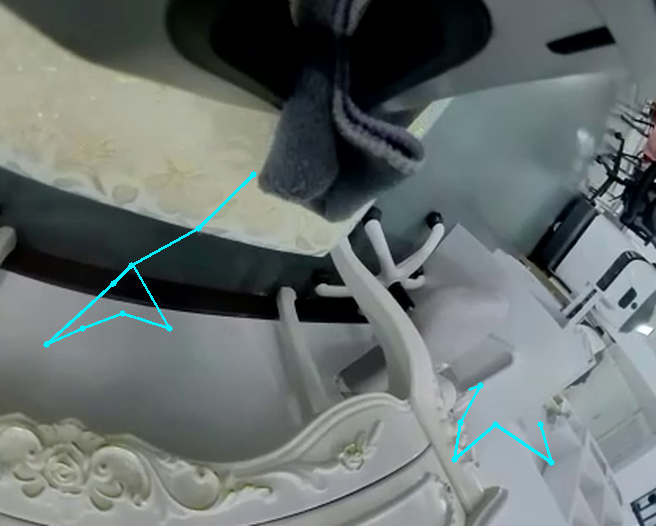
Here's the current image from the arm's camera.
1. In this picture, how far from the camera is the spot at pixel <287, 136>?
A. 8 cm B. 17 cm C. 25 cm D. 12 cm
A
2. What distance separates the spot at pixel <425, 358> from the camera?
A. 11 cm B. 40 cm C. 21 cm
B
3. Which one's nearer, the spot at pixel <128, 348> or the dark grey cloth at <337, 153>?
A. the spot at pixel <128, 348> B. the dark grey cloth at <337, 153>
B
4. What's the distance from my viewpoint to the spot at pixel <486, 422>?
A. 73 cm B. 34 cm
A
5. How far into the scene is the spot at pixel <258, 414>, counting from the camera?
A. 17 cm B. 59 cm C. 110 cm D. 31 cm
B
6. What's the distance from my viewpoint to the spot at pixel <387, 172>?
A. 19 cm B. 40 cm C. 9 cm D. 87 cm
C
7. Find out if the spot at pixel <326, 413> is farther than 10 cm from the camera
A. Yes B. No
A
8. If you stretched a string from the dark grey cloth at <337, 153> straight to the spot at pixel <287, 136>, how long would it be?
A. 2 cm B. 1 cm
A
